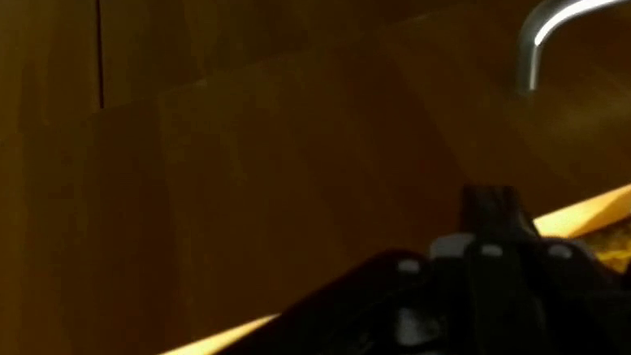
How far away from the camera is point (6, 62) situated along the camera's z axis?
0.58 m

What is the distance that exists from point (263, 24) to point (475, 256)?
454 millimetres

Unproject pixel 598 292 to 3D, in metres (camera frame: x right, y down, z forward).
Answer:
(0.051, 0.021, 0.103)

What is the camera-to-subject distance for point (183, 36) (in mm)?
558

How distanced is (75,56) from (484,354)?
554mm

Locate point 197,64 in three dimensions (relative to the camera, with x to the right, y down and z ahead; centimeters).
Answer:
(-9.9, -9.6, 52.2)

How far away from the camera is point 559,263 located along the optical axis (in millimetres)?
119

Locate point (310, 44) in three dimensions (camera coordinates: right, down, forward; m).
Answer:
(-0.003, -0.113, 0.508)

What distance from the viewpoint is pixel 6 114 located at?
1.699 feet

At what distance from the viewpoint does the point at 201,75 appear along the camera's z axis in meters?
0.51

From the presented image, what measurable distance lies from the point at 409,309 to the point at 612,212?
128mm

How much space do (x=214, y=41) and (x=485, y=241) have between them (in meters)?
0.45

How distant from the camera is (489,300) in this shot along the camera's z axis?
0.330 feet

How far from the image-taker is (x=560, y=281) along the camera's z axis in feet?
0.37

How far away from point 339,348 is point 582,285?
49 mm

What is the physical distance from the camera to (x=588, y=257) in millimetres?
121

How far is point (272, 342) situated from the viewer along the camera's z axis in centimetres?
9.9

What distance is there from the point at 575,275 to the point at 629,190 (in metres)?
0.10
